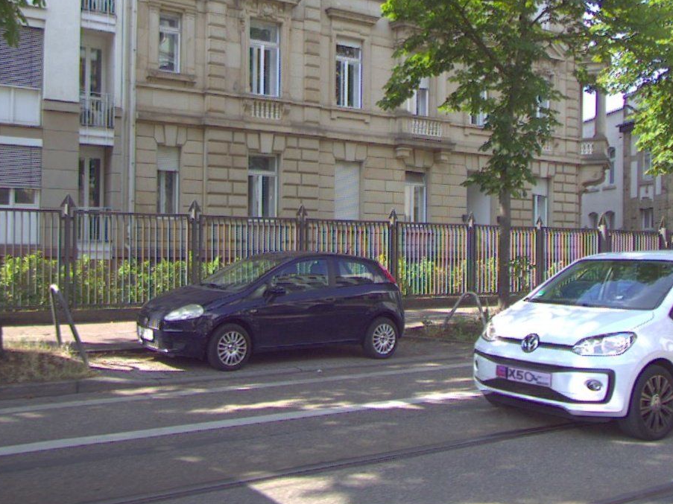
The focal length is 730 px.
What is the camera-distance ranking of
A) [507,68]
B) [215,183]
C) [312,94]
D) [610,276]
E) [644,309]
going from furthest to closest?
1. [312,94]
2. [215,183]
3. [507,68]
4. [610,276]
5. [644,309]

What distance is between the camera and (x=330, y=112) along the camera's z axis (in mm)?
23521

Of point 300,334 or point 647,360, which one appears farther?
point 300,334

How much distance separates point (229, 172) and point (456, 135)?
31.4 ft

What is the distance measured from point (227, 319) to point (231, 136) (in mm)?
12615

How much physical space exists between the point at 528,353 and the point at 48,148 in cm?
1513

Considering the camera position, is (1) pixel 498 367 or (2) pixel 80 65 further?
(2) pixel 80 65

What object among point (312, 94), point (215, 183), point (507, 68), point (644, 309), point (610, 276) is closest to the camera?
point (644, 309)

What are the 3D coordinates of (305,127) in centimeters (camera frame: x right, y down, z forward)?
(-98, -368, 2256)

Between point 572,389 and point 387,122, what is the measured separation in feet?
64.2

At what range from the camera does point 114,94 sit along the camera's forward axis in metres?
19.2

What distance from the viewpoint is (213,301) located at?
9166mm

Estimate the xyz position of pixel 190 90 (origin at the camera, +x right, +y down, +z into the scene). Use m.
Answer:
(-4.20, -4.47, 20.59)

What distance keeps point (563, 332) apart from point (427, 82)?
68.1 ft

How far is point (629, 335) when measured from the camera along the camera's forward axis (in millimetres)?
6186

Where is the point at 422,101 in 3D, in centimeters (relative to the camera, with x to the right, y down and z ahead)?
(292, -509, 2624)

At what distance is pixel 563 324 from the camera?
6382 millimetres

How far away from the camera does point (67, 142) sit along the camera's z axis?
18.4 meters

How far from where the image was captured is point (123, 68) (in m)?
19.3

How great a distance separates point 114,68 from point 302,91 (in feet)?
19.8

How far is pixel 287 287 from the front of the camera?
1002 cm

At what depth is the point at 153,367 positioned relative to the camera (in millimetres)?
9054
